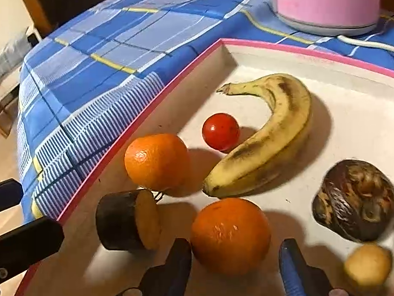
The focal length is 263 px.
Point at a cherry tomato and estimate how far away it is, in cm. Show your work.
Location: (221, 132)
Endpoints: (207, 146), (235, 118)
Size in pixels = √((235 - 207)² + (146 - 118)²) = 40 px
True size ≈ 2.6 cm
Depth = focal length × true size / size in pixels = 263 × 2.6 / 40 = 17.1 cm
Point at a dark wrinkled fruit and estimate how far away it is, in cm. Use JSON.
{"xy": [362, 202], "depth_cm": 12.1}
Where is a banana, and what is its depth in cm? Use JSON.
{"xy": [270, 138], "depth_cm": 15.1}
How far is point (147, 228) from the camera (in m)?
0.137
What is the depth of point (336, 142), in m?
0.175
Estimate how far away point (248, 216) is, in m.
0.116
